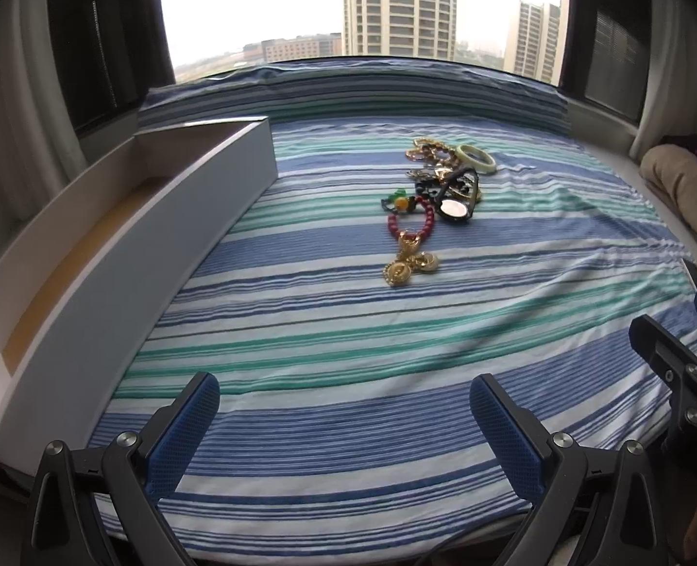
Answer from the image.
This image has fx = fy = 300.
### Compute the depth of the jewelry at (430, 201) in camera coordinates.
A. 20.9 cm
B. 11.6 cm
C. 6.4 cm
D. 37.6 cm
D

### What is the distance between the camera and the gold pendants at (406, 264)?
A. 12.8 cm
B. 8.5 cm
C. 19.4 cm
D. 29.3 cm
D

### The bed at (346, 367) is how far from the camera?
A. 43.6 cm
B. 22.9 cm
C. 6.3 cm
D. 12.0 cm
B

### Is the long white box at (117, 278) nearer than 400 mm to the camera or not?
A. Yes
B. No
A

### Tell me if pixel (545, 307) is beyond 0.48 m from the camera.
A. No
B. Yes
A

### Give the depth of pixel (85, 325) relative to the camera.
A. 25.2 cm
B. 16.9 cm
B

